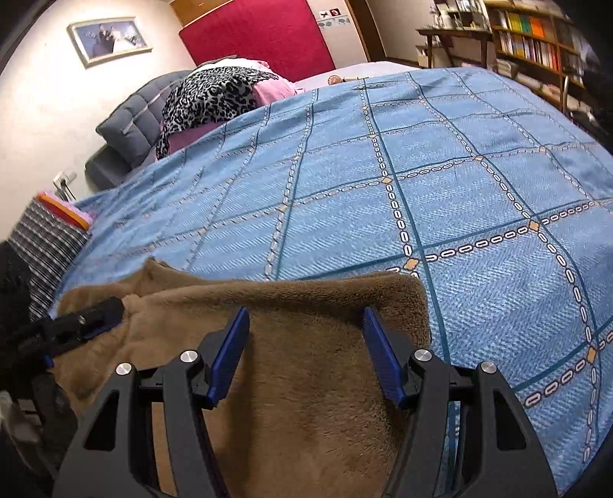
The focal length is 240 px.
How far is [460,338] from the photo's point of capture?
0.116m

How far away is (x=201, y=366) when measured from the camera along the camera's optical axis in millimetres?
72

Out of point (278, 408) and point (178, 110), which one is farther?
point (178, 110)

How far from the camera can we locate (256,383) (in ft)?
0.372

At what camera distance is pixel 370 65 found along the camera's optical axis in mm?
1718

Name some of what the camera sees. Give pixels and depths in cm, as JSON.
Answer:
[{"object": "leopard-print cloth", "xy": [215, 92], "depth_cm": 85.5}, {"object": "pants", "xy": [314, 383], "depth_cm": 11.0}]

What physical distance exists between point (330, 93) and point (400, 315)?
1.932 ft

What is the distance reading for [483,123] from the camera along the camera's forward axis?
0.866 ft

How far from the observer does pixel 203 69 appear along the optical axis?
46.28 inches

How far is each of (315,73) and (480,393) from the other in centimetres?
359.2

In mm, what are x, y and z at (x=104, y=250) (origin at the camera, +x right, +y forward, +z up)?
(-540, 469, 2)

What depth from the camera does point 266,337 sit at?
13.0 cm

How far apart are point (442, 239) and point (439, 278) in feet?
0.137

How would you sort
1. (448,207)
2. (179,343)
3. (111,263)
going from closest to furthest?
(179,343) → (448,207) → (111,263)

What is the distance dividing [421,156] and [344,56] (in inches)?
143.64

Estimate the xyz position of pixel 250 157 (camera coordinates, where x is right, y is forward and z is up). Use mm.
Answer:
(-111, 459, 196)

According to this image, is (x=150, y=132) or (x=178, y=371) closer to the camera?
(x=178, y=371)

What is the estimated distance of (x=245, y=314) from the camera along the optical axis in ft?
0.382
